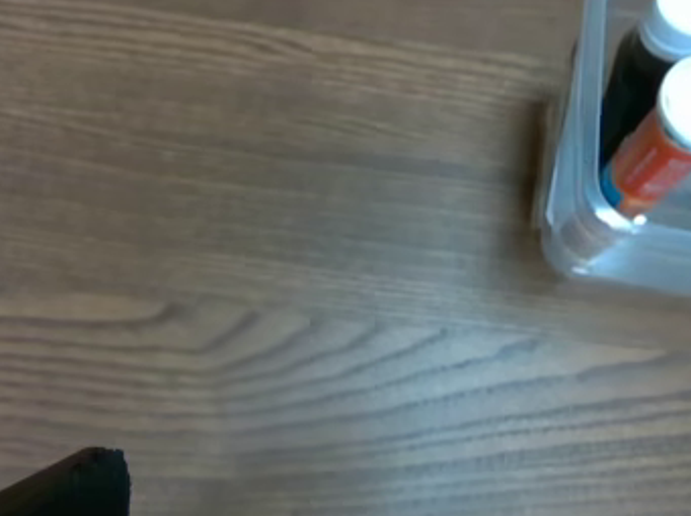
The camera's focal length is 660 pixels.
Relative to the gripper's current aim, how far over and up or down is the dark bottle?
Answer: Right: 9.2 centimetres, up: 3.7 centimetres.
What advance is still needed to bring the fingertips level with the dark bottle?
Answer: 20.2 centimetres.
